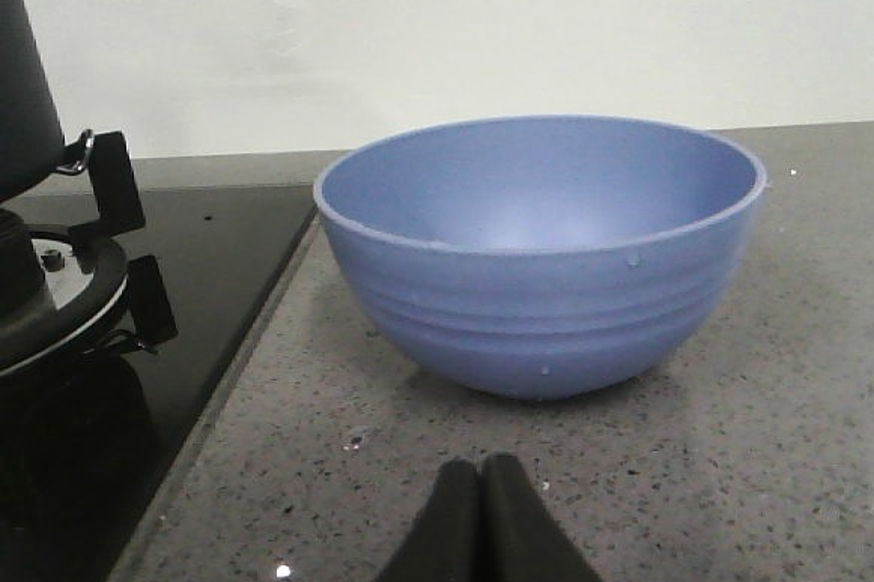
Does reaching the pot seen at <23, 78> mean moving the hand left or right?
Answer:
Pretty sure it's left.
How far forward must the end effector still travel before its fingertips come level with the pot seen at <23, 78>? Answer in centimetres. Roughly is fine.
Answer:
20 centimetres or so.
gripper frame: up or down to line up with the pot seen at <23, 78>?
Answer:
Go up.
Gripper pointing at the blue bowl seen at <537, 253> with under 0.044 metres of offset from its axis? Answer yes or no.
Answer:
Yes
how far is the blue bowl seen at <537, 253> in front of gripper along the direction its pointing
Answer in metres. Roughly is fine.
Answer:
Approx. 0.08 metres.
